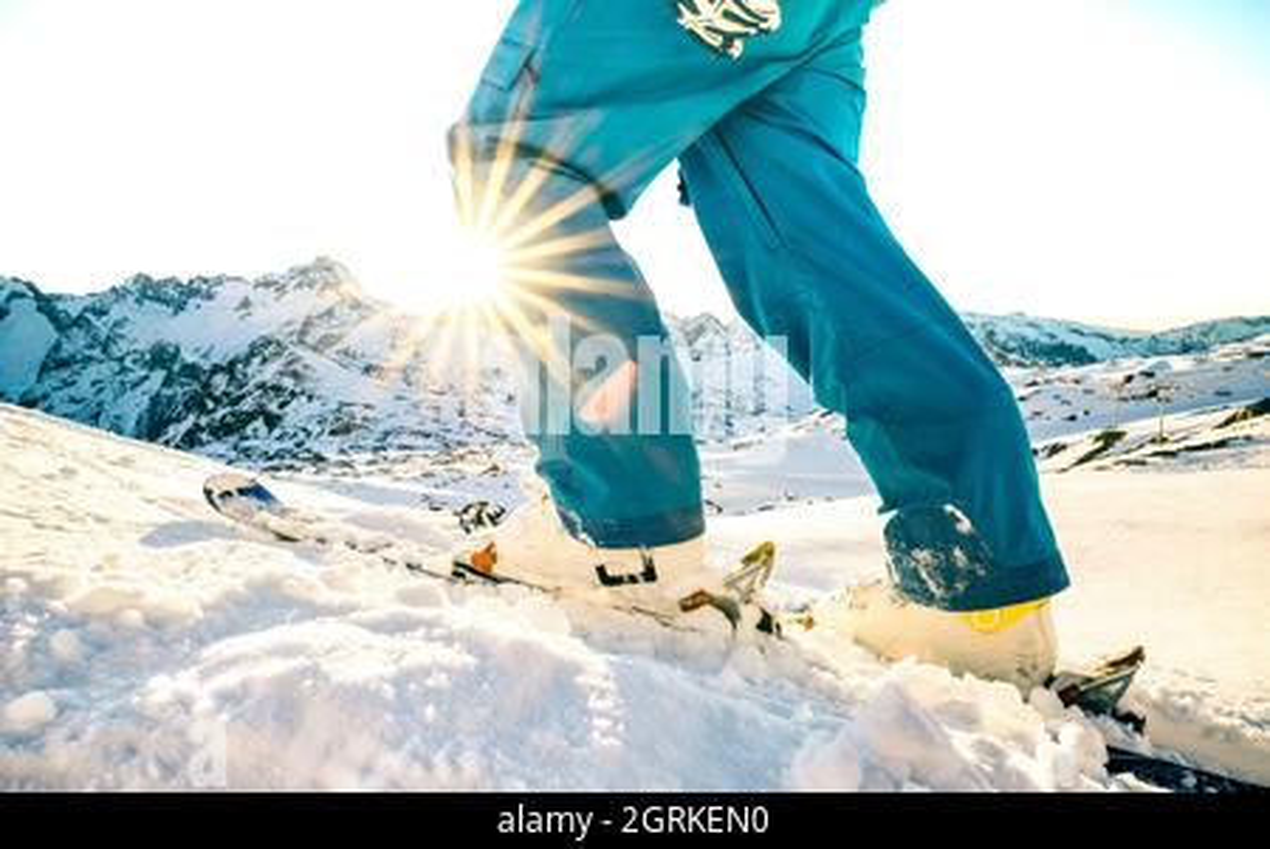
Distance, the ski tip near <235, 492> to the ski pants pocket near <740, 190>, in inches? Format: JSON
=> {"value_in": 40.2}
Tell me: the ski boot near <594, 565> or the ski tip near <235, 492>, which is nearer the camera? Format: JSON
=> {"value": "ski boot"}
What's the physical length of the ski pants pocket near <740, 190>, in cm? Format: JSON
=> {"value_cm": 15.7}
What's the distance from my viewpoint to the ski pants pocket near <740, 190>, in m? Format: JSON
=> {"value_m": 1.210}
